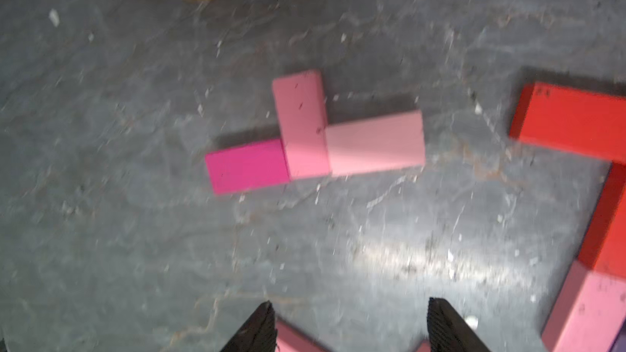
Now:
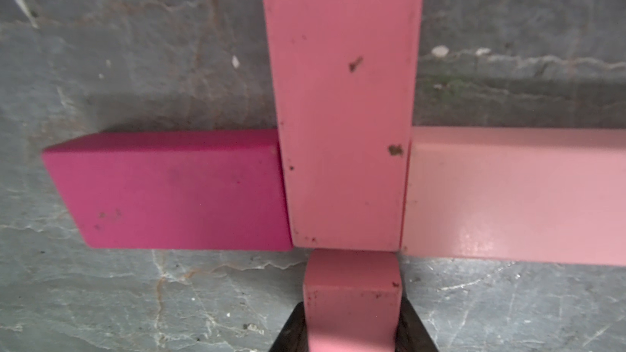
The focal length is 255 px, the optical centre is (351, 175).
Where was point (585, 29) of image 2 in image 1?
[382, 81]
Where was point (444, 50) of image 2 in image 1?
[337, 96]
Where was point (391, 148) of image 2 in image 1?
[317, 131]
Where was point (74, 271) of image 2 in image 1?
[199, 225]
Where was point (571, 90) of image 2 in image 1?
[386, 101]
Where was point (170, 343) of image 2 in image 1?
[240, 266]
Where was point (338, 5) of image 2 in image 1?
[293, 90]
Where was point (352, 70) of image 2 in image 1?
[299, 108]
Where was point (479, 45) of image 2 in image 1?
[348, 93]
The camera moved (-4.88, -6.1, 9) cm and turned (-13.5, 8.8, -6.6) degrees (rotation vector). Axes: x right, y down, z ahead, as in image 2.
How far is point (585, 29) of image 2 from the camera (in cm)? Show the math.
In image 1: (382, 81)
Lens distortion: small, but non-square pixels can throw off triangulation
Estimated depth ~ 5.7 cm
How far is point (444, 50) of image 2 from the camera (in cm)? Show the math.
In image 1: (337, 96)
Lens distortion: small, but non-square pixels can throw off triangulation
Estimated depth ~ 6.1 cm
